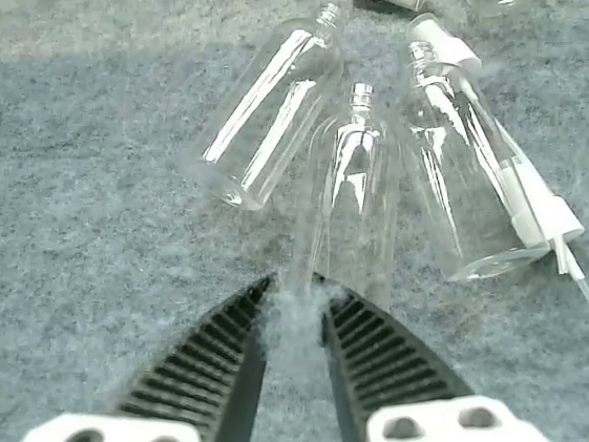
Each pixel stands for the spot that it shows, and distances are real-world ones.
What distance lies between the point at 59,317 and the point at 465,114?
0.714 feet

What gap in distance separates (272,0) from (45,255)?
0.623ft

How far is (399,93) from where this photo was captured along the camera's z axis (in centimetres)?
24.6

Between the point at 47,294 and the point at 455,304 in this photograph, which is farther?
the point at 47,294

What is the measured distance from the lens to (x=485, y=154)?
22.5cm

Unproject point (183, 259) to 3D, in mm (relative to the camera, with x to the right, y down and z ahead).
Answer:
(-54, 19, 231)

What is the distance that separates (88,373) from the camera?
0.218 metres

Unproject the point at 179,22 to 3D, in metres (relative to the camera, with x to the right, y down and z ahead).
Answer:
(-0.069, -0.119, 0.285)

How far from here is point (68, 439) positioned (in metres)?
0.071

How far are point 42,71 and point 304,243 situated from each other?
0.194 m

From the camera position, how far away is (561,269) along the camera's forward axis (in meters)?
0.196

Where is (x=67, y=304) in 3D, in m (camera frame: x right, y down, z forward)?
(-0.108, 0.040, 0.231)

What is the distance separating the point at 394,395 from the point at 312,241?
14.3cm

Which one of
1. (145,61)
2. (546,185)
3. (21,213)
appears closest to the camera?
(546,185)

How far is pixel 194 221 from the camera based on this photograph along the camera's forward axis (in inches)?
9.34

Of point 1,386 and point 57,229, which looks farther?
point 57,229

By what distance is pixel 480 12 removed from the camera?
25.7 cm

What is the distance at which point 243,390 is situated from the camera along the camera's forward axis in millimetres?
95

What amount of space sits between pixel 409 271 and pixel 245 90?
0.110 meters

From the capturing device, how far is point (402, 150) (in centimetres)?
23.4

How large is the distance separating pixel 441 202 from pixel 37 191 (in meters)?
0.209

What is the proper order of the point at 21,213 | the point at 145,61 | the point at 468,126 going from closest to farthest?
the point at 468,126, the point at 21,213, the point at 145,61
